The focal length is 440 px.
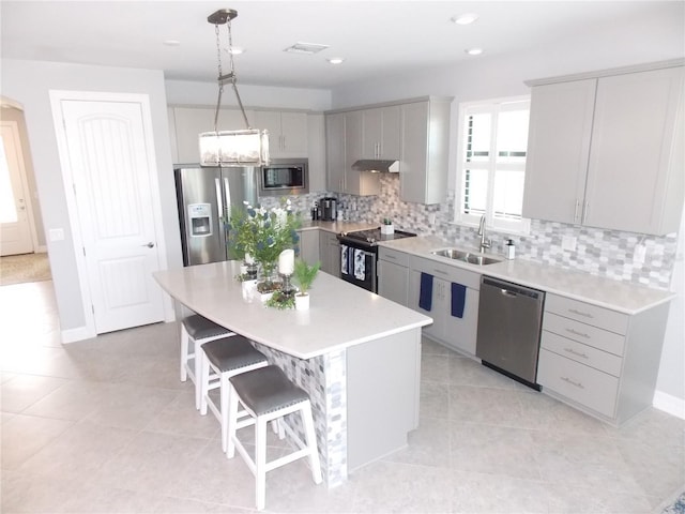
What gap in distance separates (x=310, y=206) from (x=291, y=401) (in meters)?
4.34

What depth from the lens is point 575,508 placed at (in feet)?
7.93

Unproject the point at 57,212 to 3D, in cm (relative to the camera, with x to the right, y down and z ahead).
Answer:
(-280, -44, 434)

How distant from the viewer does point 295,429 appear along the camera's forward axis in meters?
2.92

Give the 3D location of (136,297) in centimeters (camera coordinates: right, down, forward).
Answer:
(-228, 44, 491)

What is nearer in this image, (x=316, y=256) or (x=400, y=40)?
(x=400, y=40)

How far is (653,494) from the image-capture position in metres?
2.52

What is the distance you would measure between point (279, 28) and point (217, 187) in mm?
2418

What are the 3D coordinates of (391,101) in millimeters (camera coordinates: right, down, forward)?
(553, -1769, 5035)

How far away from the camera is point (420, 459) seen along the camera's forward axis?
2.80 metres

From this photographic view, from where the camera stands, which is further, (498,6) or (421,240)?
(421,240)

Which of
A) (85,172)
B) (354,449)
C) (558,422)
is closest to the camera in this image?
(354,449)

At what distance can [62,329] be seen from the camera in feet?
15.1

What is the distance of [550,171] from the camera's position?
11.5 ft

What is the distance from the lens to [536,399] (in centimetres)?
346

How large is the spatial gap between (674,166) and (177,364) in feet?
13.7

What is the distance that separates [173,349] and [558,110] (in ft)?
13.2

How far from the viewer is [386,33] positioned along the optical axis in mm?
3252

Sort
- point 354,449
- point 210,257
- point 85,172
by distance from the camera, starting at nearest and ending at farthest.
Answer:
point 354,449
point 85,172
point 210,257

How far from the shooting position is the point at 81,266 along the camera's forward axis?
455 cm

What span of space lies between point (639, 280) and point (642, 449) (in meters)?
1.18

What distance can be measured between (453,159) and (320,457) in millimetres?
3312

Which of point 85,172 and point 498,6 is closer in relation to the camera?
point 498,6
